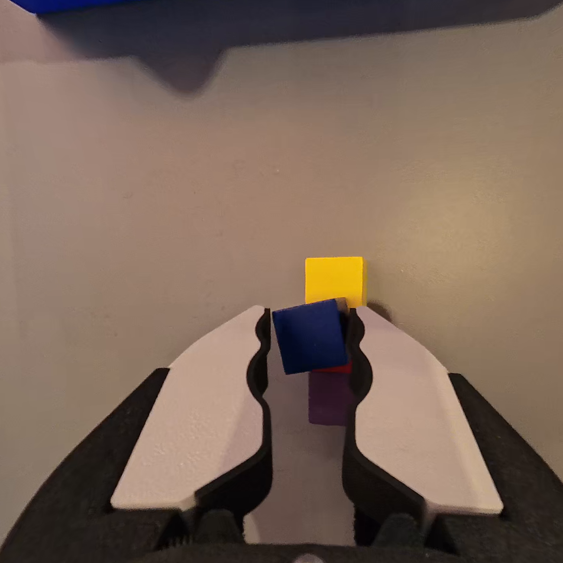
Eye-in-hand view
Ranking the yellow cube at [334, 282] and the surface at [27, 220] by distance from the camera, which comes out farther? The surface at [27, 220]
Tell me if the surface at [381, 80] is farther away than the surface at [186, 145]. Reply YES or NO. NO
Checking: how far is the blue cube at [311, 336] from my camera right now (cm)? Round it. 13 cm
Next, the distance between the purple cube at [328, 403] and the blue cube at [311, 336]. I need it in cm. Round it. 4 cm
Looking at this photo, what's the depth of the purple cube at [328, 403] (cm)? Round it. 15 cm
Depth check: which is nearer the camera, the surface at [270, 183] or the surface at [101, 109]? The surface at [270, 183]
